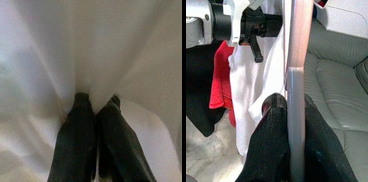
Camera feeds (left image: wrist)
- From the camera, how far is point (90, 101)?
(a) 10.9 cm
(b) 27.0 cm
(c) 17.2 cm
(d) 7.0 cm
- d
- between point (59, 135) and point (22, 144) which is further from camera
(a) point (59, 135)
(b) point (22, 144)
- b
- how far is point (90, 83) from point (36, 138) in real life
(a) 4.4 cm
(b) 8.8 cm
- a
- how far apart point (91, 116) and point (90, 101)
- 0.8 cm
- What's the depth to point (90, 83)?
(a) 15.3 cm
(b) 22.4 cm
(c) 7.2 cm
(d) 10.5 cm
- c
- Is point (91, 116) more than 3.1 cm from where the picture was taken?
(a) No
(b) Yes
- b
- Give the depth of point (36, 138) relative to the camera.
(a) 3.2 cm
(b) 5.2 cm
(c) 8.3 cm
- c
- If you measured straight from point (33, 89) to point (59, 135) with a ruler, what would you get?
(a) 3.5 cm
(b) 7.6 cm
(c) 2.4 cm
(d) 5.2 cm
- c
